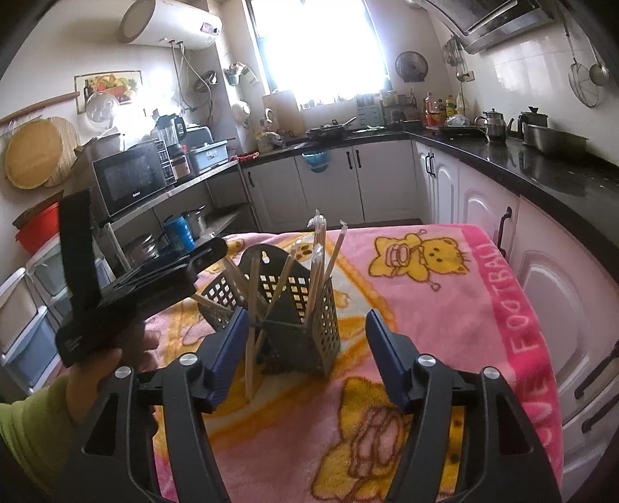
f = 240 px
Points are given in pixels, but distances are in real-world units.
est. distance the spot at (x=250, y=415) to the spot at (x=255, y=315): 5 inches.
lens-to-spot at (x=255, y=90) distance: 71 inches.
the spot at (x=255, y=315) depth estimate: 11 inches.
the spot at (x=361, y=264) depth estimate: 19 inches.
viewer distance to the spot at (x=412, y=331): 12 inches.
